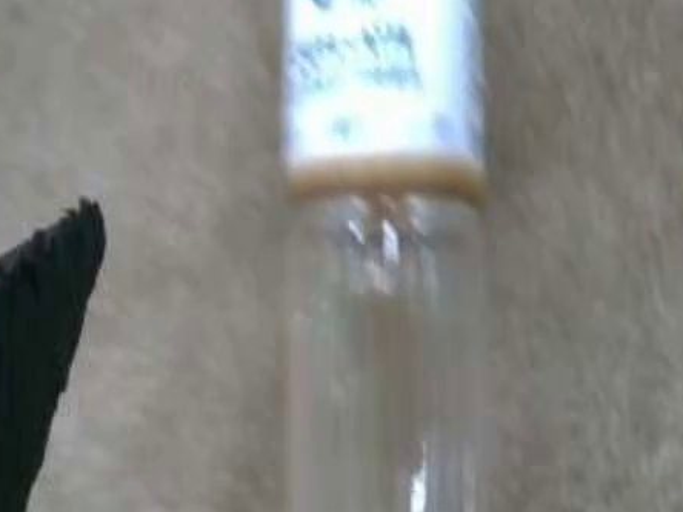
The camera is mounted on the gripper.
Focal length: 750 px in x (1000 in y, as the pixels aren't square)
- Length of the straight line joining the spot at column 486, row 471 and the green-capped bottle at column 385, row 292? Answer in a sentence.
- The 3D distance between the spot at column 486, row 471 and the green-capped bottle at column 385, row 292 comes to 71 mm.
- What is the Euclidean distance between the spot at column 237, row 160 and the spot at column 542, row 418? Answer in a sentence.
- The estimated distance from the spot at column 542, row 418 to the spot at column 237, row 160 is 121 mm.
- Range to the green-capped bottle at column 385, row 292? Answer in a sentence.
- From the viewpoint of this photo, the green-capped bottle at column 385, row 292 is 210 mm away.
- Find which of the spot at column 542, row 418 and the spot at column 356, row 315 lies farther from the camera. Answer in a sentence.
- Of the pair the spot at column 542, row 418 and the spot at column 356, row 315, the one farther out is the spot at column 542, row 418.
- What distance separates the spot at column 285, row 216 from the camera? Answer in a sentence.
- Looking through the camera, the spot at column 285, row 216 is about 257 mm away.
- Based on this photo, what's the distance between the spot at column 285, row 216 and the spot at column 139, row 391? Answer in a sentence.
- The real-world distance between the spot at column 285, row 216 and the spot at column 139, row 391 is approximately 67 mm.
- Depth of the spot at column 189, row 392 from the viewer? Answer in a sentence.
- The spot at column 189, row 392 lies at roughly 256 mm from the camera.
